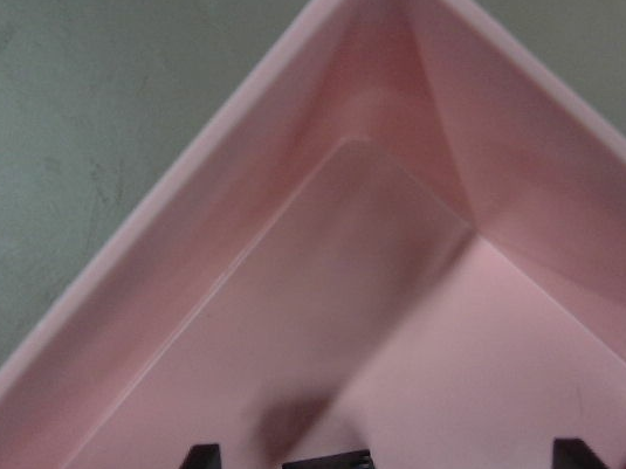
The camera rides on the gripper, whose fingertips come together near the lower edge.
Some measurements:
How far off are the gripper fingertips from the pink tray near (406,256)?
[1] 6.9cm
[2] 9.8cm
1
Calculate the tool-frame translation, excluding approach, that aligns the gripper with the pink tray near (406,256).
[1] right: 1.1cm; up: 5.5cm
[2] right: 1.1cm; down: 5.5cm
1
